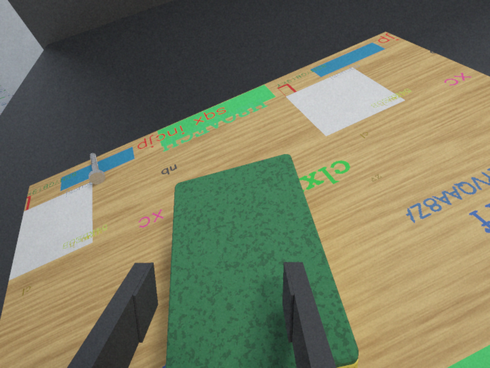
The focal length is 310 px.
Only counting the approach direction, the bolt is forward of the fingertip plane by 14.7 cm.
Only counting the approach direction, the sponge is forward of the fingertip plane by 1.8 cm.
Only counting the approach direction, point (185, 105) is forward of the fingertip plane by 22.4 cm.
Only counting the approach direction, point (305, 252) is forward of the fingertip plane by 1.9 cm.
Only counting the approach direction, point (277, 40) is forward of the fingertip plane by 29.6 cm.
Lining the jaws up with point (277, 40) requires a translation of 4.4 cm right and 11.7 cm up.
The off-center distance of the sponge from the gripper centerline is 0.9 cm right.
Aligning the TCP with the bolt requires a shift to the left.
